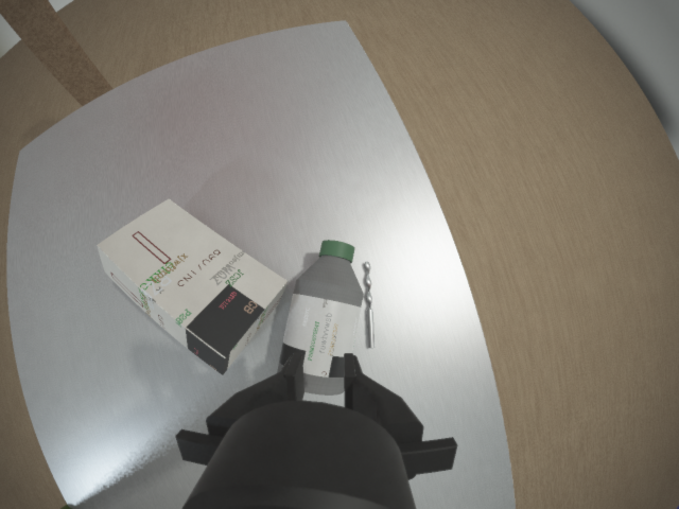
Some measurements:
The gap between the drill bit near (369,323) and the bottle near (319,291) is 14 millimeters.
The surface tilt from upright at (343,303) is 65 deg.
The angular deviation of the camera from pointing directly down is 12 deg.
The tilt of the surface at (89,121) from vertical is 90 deg.
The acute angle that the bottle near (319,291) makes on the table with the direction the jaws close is 78 deg.
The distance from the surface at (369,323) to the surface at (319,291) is 76 millimeters.
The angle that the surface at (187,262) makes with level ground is 38 deg.
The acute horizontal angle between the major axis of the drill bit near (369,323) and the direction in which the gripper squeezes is 88 deg.
